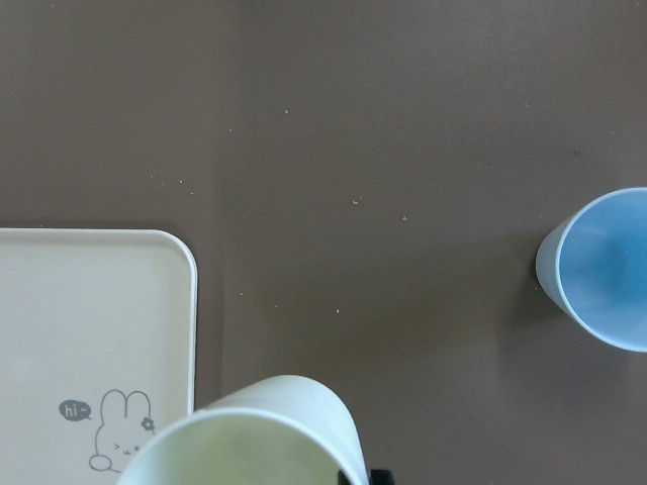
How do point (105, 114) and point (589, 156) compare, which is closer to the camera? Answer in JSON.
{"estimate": "point (589, 156)"}

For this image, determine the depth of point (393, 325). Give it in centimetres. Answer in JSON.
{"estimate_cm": 31.9}

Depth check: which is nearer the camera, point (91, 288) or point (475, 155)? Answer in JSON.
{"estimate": "point (475, 155)"}

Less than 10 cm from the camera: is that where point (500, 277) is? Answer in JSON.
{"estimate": false}

